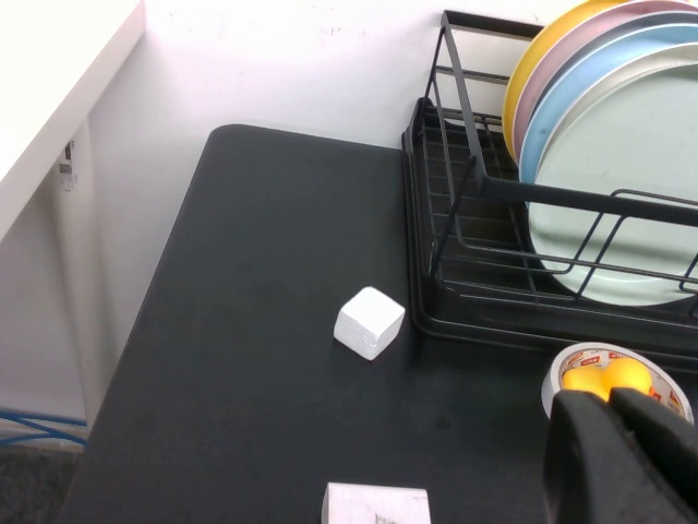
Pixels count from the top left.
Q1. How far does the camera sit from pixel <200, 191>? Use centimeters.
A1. 59.4 cm

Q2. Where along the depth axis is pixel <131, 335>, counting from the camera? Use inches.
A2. 17.6 in

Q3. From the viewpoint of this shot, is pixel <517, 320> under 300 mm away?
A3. No

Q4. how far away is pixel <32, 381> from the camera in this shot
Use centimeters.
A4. 107.5 cm

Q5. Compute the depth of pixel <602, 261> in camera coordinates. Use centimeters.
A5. 53.7 cm

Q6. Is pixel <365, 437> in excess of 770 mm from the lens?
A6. No

